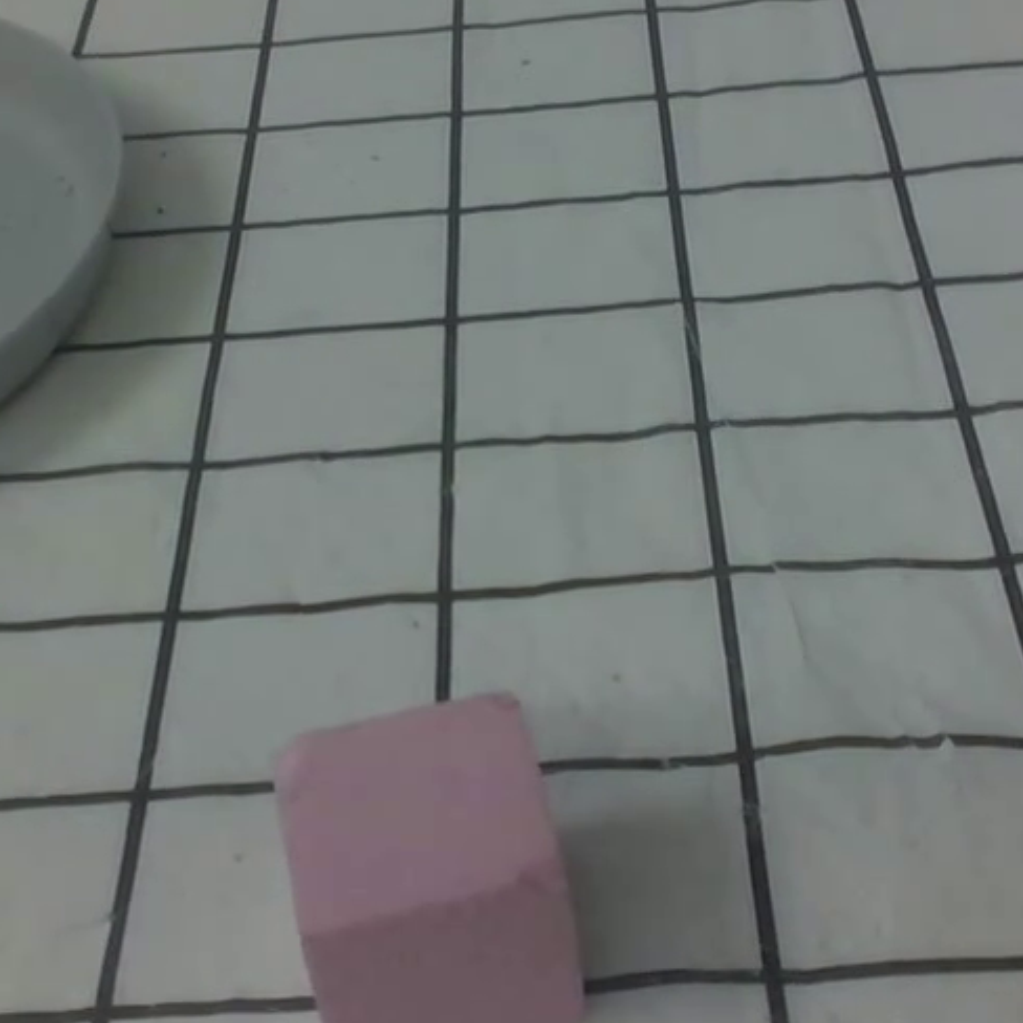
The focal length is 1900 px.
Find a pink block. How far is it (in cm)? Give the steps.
Pixel: (416, 816)
Edge pixels: (298, 916), (559, 854)
Apparent size = √((559 − 298)² + (916 − 854)²) = 268 px
Physical size ≈ 3.4 cm
Distance from the camera = focal length × physical size ÷ apparent size = 1900 × 3.4 ÷ 268 = 24.1 cm
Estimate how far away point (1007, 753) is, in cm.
29.5
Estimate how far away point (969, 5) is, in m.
0.46
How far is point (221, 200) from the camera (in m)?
0.43
